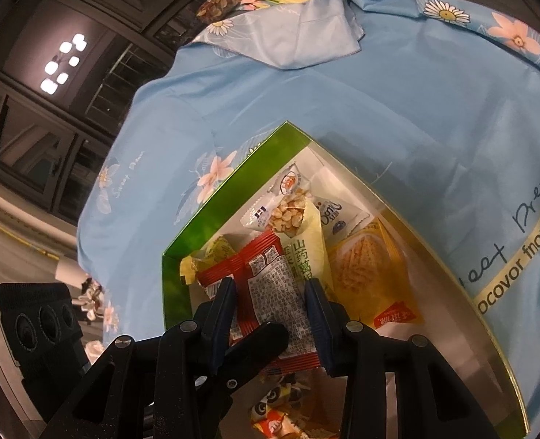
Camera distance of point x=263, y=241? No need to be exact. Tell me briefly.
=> About 14cm from the camera.
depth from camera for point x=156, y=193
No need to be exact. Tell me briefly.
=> Approximately 56cm.
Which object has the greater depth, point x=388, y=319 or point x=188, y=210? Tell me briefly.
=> Point x=188, y=210 is the farther one.
